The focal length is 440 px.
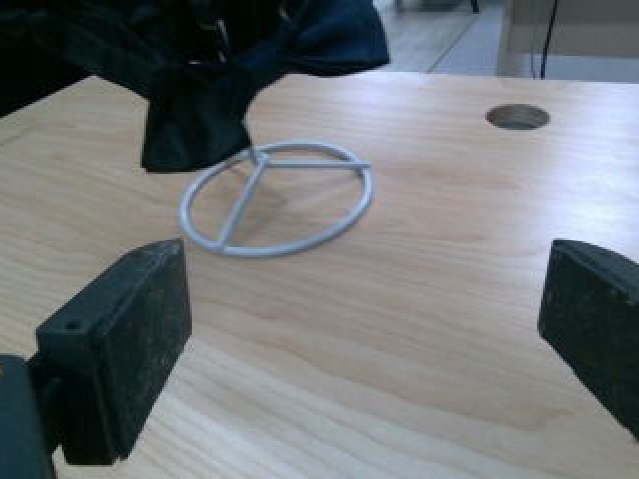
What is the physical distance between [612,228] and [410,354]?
14.3 cm

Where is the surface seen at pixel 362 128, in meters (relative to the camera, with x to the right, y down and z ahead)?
(0.037, -0.094, 0.369)

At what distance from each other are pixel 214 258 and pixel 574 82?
0.354 m

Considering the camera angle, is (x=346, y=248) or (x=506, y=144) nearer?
(x=346, y=248)

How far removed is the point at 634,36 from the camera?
1149mm

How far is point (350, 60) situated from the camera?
0.209 m

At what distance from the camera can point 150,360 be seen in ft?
0.262

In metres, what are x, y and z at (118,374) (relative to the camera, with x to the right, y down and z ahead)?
(-0.031, 0.021, 0.068)

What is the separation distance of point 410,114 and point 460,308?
21.8 cm

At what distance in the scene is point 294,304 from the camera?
0.753 ft

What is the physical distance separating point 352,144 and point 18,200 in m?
0.273

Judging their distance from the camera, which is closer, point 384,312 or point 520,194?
point 384,312

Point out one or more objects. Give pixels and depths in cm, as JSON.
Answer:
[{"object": "dark fabric", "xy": [208, 68], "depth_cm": 19.0}]

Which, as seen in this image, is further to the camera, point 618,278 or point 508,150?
point 508,150

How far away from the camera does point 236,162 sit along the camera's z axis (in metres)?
0.352

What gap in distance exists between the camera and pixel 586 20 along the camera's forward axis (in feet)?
3.856

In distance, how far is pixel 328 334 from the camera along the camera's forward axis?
0.697ft

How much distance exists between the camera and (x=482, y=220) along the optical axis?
10.25 inches
